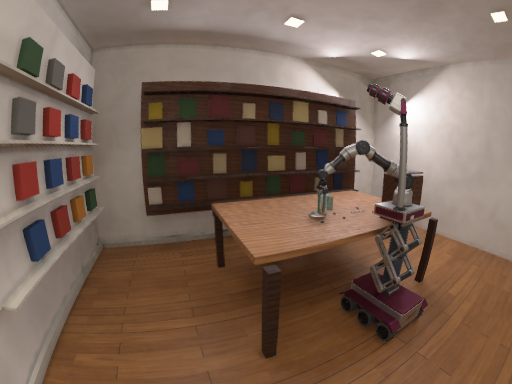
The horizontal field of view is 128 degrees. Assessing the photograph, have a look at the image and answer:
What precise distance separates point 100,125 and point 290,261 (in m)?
3.190

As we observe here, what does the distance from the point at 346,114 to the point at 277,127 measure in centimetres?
145.5

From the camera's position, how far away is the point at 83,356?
1.020m

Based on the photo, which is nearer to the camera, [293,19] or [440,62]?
[293,19]

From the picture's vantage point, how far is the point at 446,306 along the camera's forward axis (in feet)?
4.790

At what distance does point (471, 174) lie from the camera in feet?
8.183

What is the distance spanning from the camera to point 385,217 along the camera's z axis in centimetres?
140.2

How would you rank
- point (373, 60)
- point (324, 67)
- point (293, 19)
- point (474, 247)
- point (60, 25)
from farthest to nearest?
1. point (324, 67)
2. point (373, 60)
3. point (474, 247)
4. point (293, 19)
5. point (60, 25)

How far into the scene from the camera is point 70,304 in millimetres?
1488

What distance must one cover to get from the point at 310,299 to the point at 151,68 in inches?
139.51

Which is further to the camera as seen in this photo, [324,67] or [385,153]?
[385,153]

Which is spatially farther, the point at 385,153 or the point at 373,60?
the point at 385,153

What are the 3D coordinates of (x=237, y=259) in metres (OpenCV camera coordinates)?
(-0.232, 0.846, 2.782)

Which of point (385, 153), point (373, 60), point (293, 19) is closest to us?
point (293, 19)

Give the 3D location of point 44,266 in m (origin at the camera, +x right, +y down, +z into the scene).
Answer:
(-1.374, 0.484, 0.980)

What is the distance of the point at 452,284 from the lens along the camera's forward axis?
1.751m

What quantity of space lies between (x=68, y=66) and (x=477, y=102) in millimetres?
5272

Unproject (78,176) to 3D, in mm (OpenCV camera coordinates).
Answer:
(-1743, -152, 1778)

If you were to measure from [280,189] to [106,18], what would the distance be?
3396 millimetres

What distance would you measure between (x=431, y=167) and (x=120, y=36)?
17.468 feet

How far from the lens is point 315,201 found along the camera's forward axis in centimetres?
248.3

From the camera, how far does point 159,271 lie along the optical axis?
2399mm

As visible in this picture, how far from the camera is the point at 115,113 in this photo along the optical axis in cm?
269.3
